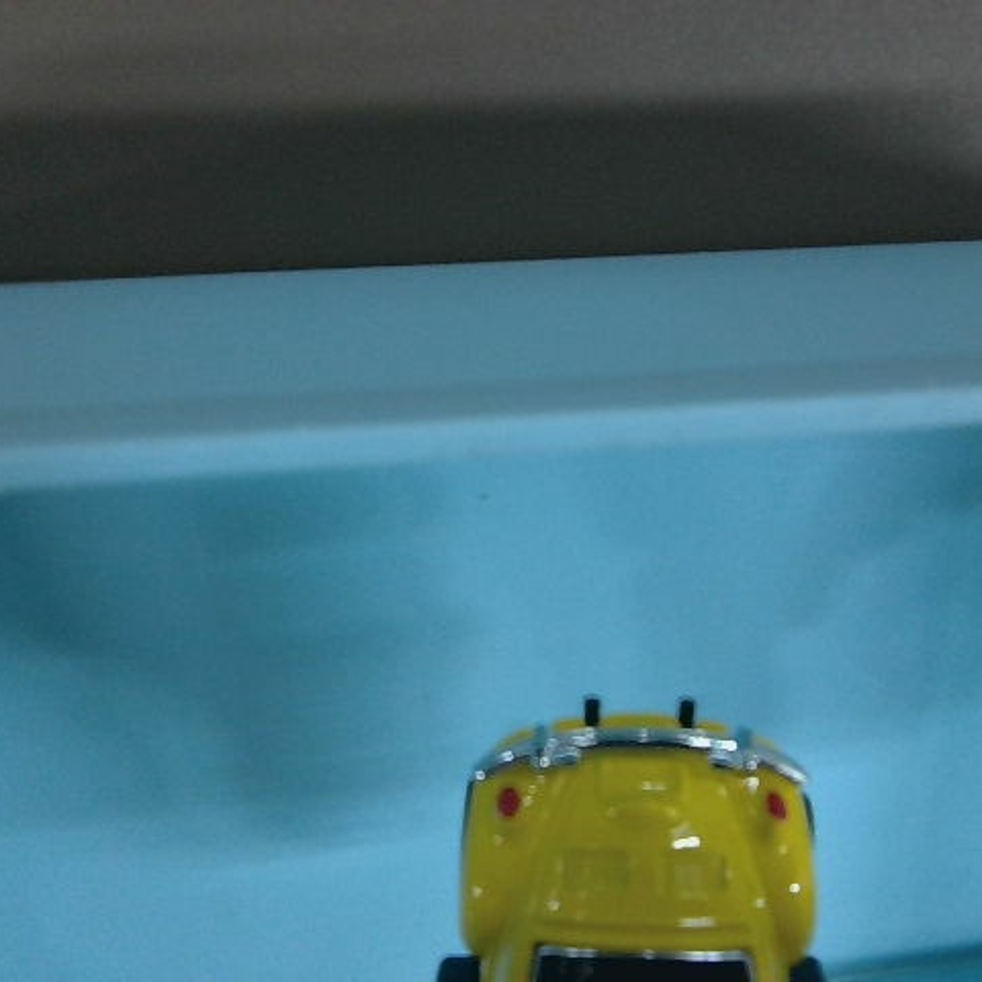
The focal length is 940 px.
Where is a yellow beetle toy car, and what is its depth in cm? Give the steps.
Position in the image: (637, 847)
Edge pixels: (465, 839), (813, 839)
Apparent span = 813 - 465 = 348 px
Actual span ≈ 4.3 cm
Distance from the camera = focal length * actual span / apparent span = 940 * 4.3 / 348 = 11.6 cm
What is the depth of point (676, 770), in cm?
11.6
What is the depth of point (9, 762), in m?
0.209
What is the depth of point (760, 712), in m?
0.233
